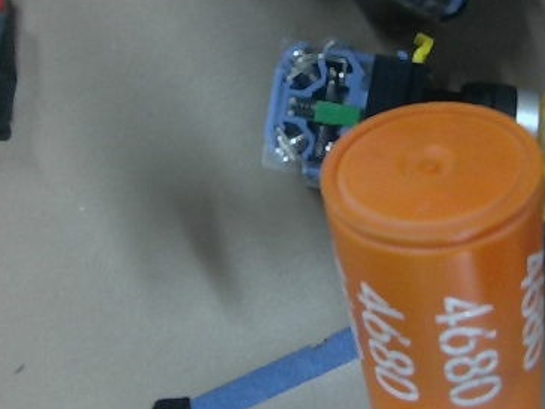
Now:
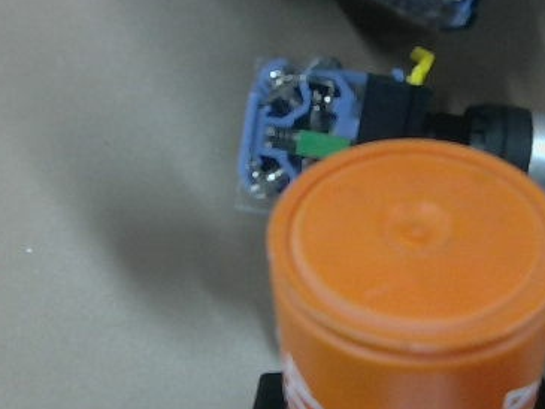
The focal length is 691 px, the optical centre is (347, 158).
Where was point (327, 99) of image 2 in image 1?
[341, 74]
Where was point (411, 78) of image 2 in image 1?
[413, 58]
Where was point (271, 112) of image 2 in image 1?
[293, 85]
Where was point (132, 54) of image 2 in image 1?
[175, 39]
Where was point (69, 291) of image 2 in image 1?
[115, 246]
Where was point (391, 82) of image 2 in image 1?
[396, 60]
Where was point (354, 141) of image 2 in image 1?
[364, 109]
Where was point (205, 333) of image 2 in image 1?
[232, 286]
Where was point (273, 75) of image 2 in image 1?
[296, 54]
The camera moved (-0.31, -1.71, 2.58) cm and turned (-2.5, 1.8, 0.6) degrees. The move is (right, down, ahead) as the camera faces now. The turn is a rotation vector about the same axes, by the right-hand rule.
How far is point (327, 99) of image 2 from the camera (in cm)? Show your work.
Same point in image 1: (341, 74)
Lens distortion: small
With the camera's turn undone = (341, 74) rotated by (2.5, -1.8, -0.6) degrees = (318, 43)
Disparity in y = 43 - 99 = -56 px
Pixels from centre = 43 - 158 = -115 px
Depth = (focal length * move down - pixels from centre * move ahead) / disparity = (691 * (-1.71) - (-115) * 2.58) / (-56) = (-1181.61 - (-296.7)) / (-56) = -884.91 / (-56) = 15.8 cm
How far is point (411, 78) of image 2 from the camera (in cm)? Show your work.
Same point in image 1: (413, 58)
Lens distortion: small
With the camera's turn undone = (413, 58) rotated by (2.5, -1.8, -0.6) degrees = (390, 27)
Disparity in y = 27 - 78 = -51 px
Pixels from centre = 27 - 158 = -131 px
Depth = (focal length * move down - pixels from centre * move ahead) / disparity = (691 * (-1.71) - (-131) * 2.58) / (-51) = (-1181.61 - (-337.98)) / (-51) = -843.63 / (-51) = 16.5 cm
